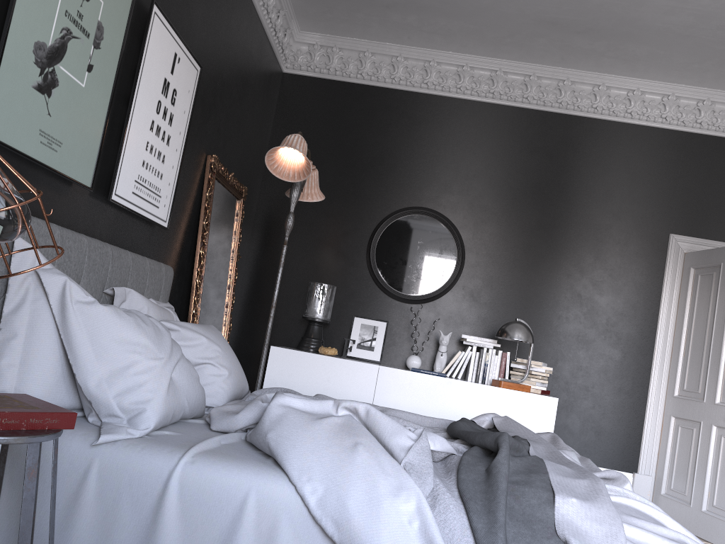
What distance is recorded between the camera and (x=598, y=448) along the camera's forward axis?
5.64 metres

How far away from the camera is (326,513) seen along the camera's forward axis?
1944 mm

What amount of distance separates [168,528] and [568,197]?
492cm

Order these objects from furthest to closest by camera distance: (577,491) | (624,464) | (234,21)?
(624,464)
(234,21)
(577,491)

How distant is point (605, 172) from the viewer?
5900 mm

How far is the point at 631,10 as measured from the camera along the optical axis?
15.8 ft

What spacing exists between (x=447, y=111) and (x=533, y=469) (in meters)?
4.52

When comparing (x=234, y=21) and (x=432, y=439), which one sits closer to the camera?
(x=432, y=439)

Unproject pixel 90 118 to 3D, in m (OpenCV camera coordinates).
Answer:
(-1.24, -0.75, 2.85)

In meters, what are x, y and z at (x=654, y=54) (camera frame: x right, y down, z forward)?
(2.50, -1.97, 5.38)

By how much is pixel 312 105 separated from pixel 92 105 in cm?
350

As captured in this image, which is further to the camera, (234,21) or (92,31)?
(234,21)

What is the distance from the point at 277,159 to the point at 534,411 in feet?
9.31

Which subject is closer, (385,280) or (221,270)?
(221,270)

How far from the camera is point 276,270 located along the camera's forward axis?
6.00 metres

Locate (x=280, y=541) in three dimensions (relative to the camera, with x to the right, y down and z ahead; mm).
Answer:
(-257, 807, 1972)

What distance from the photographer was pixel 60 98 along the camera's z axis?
2.61 meters

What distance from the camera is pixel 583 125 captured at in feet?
19.6

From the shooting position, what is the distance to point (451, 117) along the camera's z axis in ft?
19.8

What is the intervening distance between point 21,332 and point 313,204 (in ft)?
13.2

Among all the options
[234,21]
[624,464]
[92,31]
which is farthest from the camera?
[624,464]

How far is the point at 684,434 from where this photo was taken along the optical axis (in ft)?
17.6

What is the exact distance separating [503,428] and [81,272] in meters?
2.24
